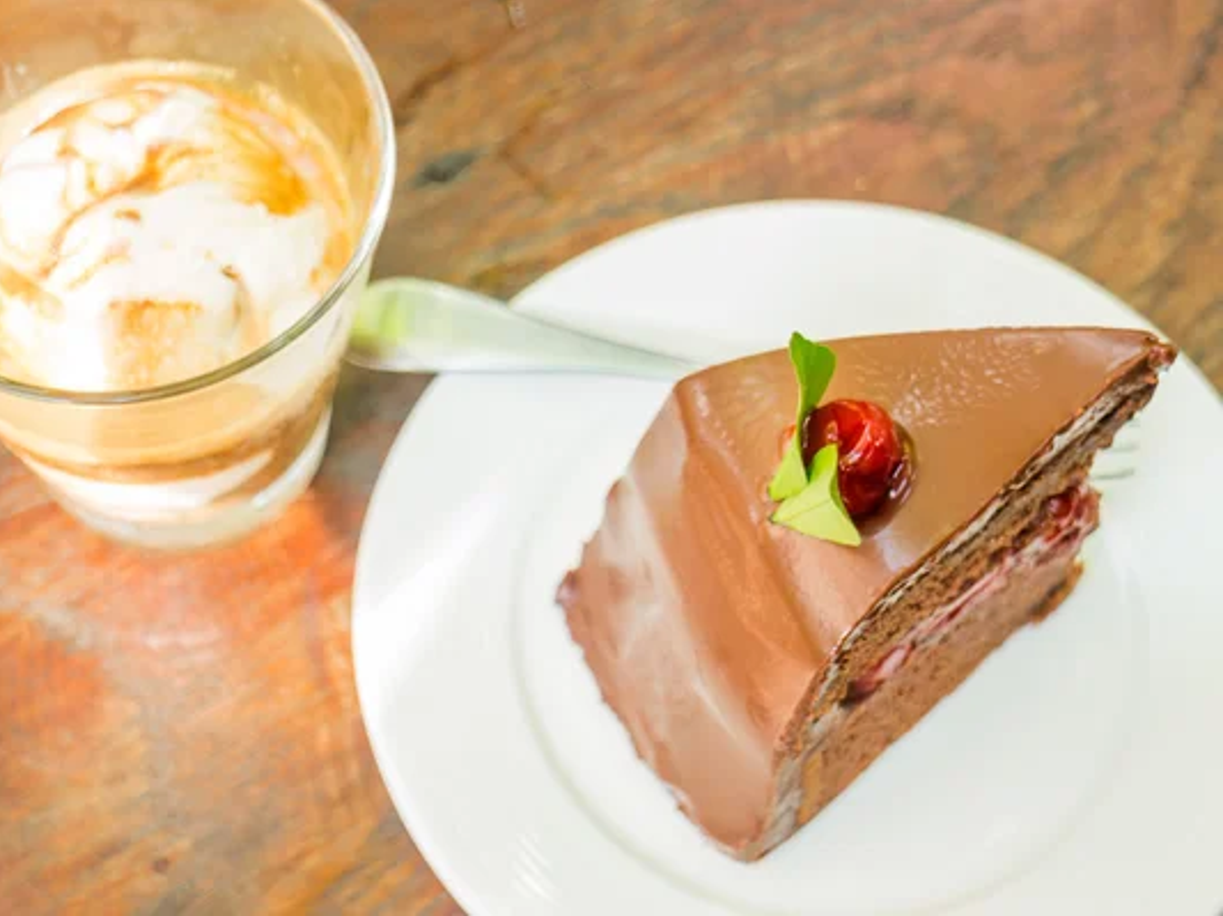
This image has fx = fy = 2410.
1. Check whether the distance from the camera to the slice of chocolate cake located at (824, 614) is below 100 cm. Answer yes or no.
yes
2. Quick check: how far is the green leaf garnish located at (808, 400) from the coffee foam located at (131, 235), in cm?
about 12.5 cm
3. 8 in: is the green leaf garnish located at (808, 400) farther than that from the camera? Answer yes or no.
yes
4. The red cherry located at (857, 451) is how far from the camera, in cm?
about 39.5 cm
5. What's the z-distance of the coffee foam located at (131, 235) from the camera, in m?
about 0.429 m
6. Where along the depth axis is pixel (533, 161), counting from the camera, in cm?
about 50.7 cm
